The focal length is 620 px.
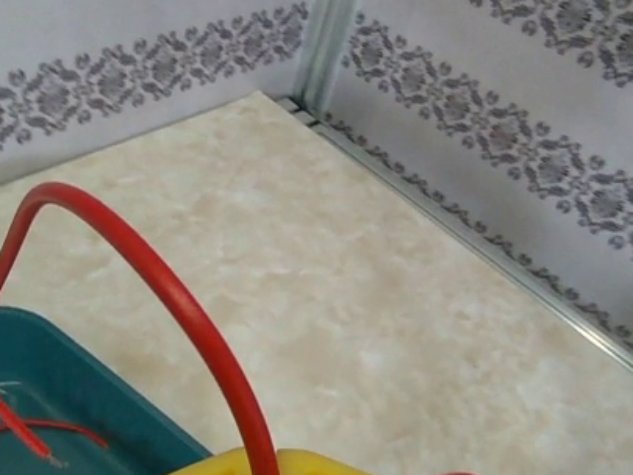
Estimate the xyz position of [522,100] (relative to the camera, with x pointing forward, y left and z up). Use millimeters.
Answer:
(622, -201, 133)

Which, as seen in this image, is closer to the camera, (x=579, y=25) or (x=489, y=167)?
(x=579, y=25)

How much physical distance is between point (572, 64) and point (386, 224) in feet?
0.722

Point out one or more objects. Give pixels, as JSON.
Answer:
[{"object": "red cable", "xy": [63, 192]}]

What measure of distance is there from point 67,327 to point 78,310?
0.057 feet

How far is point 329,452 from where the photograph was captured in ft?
1.396

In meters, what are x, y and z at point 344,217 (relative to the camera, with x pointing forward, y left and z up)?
(0.606, -0.026, 0.019)

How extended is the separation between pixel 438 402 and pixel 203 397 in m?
0.182

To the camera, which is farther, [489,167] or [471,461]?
[489,167]

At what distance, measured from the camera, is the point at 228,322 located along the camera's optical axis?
1.579 ft

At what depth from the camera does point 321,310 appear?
20.33 inches

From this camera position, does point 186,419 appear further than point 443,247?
No

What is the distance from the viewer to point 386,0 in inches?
26.69

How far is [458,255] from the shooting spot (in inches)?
24.08

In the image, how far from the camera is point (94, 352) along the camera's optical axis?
1.413 ft

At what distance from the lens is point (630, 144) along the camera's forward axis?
0.574 m

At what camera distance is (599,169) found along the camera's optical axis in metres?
0.601

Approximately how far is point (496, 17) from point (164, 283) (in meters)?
0.609
